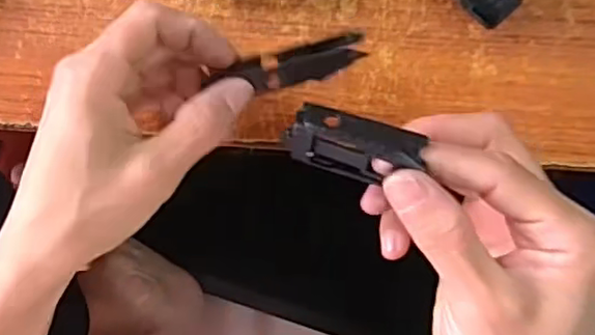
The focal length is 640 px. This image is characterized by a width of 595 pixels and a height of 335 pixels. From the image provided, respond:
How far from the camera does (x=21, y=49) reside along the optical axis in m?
0.294

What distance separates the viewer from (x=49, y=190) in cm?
22.5

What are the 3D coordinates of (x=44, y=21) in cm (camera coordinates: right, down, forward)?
(-12.5, -7.2, 29.4)

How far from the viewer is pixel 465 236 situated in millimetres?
235

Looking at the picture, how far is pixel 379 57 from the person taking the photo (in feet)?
0.998

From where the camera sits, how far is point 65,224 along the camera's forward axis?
0.739 feet

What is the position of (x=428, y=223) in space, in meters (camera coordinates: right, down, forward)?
(0.042, 0.018, 0.235)

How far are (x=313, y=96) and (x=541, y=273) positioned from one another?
0.116 m

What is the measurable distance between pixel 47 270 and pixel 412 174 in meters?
0.137

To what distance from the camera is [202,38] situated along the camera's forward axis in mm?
250

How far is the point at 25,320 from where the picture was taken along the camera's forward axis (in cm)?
24.3

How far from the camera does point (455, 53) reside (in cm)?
30.7

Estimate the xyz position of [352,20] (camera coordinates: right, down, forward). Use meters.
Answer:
(0.023, -0.068, 0.302)

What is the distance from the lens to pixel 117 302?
487 mm
